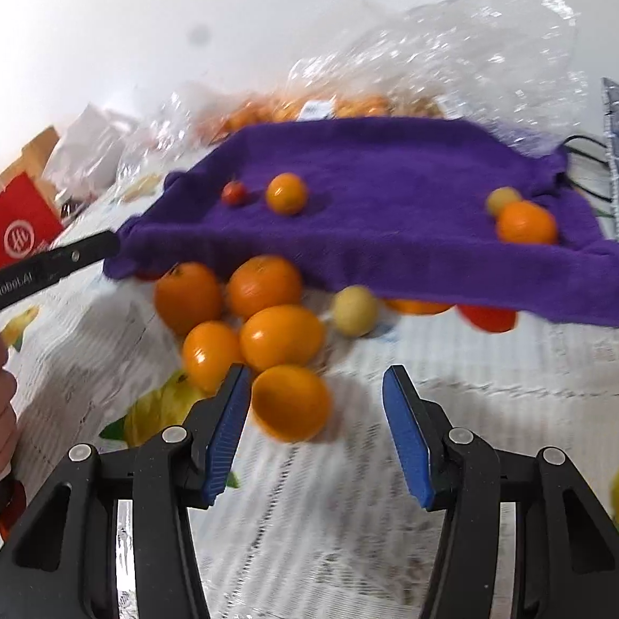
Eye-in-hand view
narrower than 0.05 m, the pale yellow fruit seen at (355, 304)?
yes
Could you estimate how far the larger orange seen at (266, 280) is from the camera, in metres? A rough figure will do. Digits only.
0.17
How far is the pale yellow fruit seen at (355, 304) from me, looking through this camera, in metres? A rough figure will do. Digits only.
0.16
